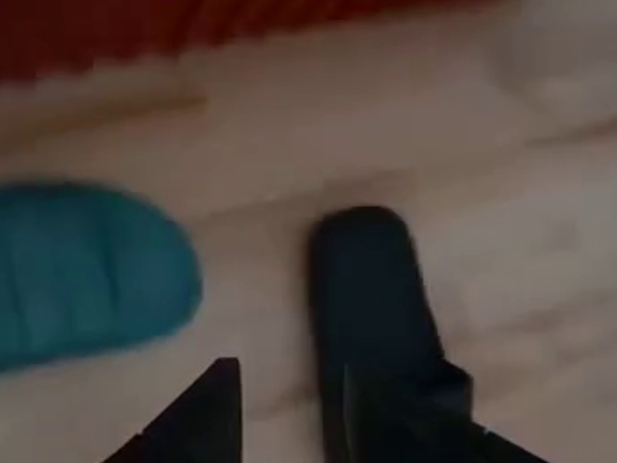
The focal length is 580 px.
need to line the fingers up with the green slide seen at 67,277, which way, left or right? Easy: left.
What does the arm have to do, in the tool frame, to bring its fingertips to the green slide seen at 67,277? Move the gripper 10.0 centimeters left, 4.0 centimeters down and 18.8 centimeters forward.
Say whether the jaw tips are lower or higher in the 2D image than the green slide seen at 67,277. In the 2D image, the jaw tips appear lower than the green slide seen at 67,277.
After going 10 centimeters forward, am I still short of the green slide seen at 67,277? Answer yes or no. yes
